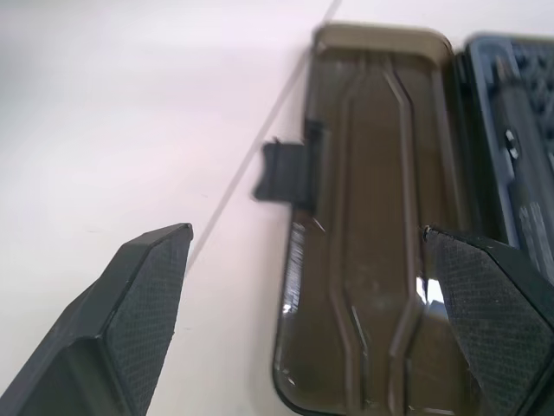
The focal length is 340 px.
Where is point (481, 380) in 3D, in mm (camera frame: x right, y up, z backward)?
(45, -38, -74)

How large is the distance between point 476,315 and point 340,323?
0.211 feet

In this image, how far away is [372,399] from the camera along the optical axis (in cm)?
12.1

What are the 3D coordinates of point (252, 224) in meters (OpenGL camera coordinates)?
(-0.011, -0.007, -0.154)

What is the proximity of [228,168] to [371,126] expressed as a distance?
0.245 ft

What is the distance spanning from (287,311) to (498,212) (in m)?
0.096

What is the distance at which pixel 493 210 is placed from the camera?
143 millimetres

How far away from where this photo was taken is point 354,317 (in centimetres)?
13.4

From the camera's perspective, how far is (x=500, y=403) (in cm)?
6.7

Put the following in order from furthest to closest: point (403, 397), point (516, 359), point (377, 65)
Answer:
point (377, 65) → point (403, 397) → point (516, 359)

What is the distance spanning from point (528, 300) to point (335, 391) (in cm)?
8.3

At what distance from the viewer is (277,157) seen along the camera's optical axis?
16.6cm

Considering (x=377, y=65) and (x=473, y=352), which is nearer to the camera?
(x=473, y=352)

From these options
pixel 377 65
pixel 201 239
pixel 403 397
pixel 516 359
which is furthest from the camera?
pixel 377 65

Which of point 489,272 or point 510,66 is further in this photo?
point 510,66

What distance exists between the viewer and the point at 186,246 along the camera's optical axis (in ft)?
0.320

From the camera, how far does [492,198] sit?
145 millimetres

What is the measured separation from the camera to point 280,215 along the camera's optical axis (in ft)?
0.508

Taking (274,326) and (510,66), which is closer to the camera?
(274,326)

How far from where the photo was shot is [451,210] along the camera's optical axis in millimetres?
152

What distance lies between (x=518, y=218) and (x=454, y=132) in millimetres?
56

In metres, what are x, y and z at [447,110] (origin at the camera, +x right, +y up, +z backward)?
(0.089, 0.052, -0.177)

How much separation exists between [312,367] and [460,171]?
0.112m
